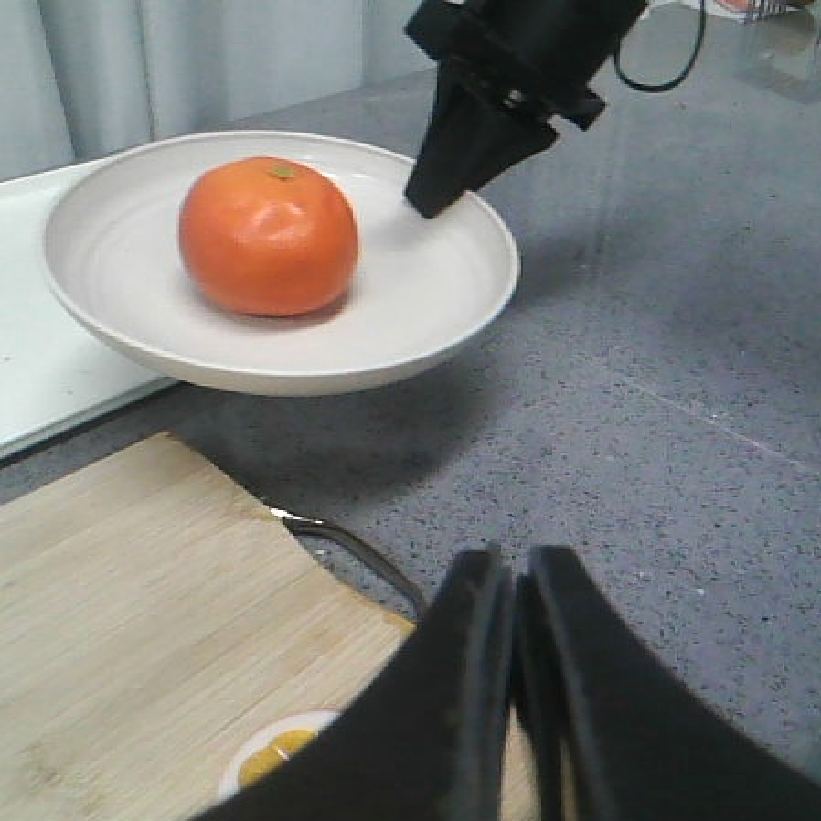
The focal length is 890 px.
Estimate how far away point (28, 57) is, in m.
0.62
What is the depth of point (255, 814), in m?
0.06
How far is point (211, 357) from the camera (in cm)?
37.2
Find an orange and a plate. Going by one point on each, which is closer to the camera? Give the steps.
Orange: pixel (266, 223), depth ≈ 37.3 cm
Plate: pixel (432, 278), depth ≈ 43.6 cm
Depths: 37.3 < 43.6
Answer: orange
